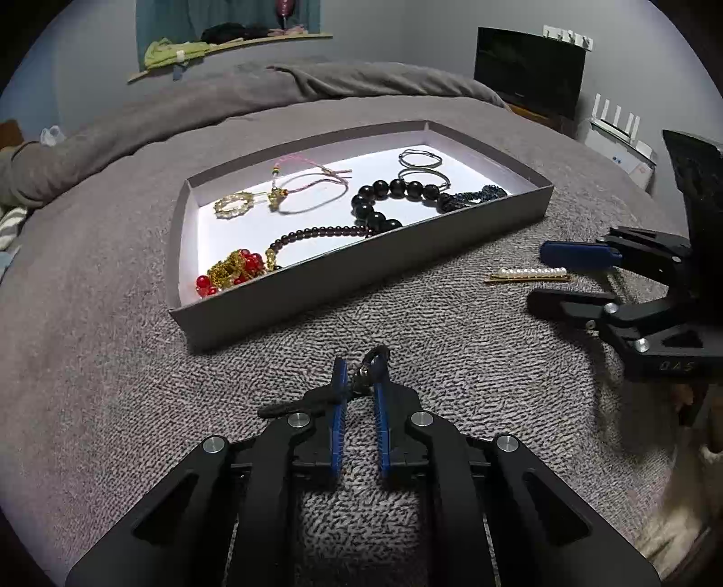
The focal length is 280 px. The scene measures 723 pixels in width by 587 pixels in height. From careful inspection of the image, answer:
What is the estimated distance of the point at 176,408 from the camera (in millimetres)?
102

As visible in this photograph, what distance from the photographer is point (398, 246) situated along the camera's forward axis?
142mm

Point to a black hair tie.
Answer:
[375, 361]

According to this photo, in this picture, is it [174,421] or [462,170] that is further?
[462,170]

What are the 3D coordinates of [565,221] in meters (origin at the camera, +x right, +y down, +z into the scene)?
(0.187, -0.071, 0.200)

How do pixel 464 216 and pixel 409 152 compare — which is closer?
pixel 464 216

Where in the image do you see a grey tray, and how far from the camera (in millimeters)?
[361, 266], 139 millimeters

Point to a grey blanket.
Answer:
(90, 316)

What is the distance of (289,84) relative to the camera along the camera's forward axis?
0.539 metres

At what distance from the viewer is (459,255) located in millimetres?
167

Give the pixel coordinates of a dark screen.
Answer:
[528,67]

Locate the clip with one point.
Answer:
[528,273]

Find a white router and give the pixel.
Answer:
[619, 131]

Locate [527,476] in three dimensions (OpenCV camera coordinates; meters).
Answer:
(0.043, 0.046, 0.052)

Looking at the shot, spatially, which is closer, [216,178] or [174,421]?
[174,421]

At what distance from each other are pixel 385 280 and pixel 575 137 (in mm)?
1618

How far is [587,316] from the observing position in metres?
0.101

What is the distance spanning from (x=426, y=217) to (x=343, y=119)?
361 mm

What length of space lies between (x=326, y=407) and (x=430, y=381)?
0.160ft

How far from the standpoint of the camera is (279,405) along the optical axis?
103mm

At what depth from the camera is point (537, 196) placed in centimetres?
17.8

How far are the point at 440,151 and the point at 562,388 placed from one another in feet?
0.970

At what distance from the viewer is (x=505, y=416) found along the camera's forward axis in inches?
3.88
